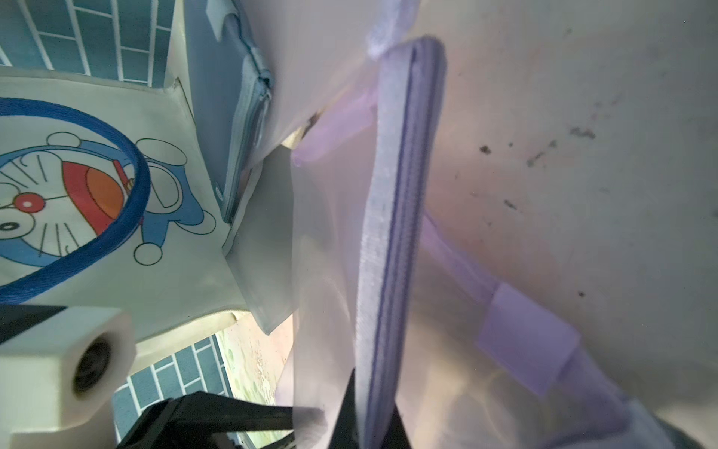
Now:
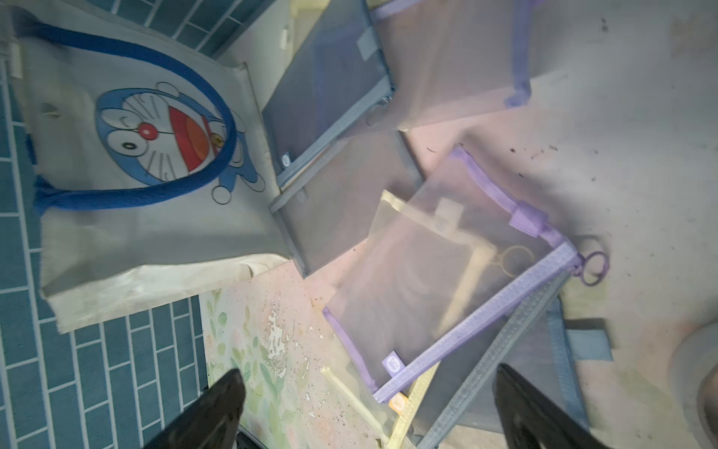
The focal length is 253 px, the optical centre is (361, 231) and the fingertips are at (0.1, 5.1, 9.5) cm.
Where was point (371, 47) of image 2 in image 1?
[218, 19]
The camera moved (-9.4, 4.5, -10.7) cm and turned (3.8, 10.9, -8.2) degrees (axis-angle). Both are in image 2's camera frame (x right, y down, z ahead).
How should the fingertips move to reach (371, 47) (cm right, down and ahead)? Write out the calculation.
Same point in image 1: (218, 19)
Lens distortion: small
Without the rotation = (218, 19) rotated by (-3.8, -10.9, 8.2) degrees = (192, 0)
Parallax in x = 192 - 371 = -179 px
Pixels from centre = 192 - 361 = -169 px
Depth = (focal length · move right - pixels from centre · move ahead) / parallax = (253 · (-9.4) - (-169) · (-10.7)) / (-179) = (-2378.2 - 1808.3) / (-179) = -4186.5 / (-179) = 23.4 cm
Right of the camera ≈ 0.9 cm
Down from the camera ≈ -15.9 cm
From the fingertips = (right, down, depth) - fingertips = (0.9, -15.9, 23.4) - (0.1, 5.1, 9.5) = (0.8, -21.0, 13.9) cm
If I closed now, would that point be between the fingertips? no
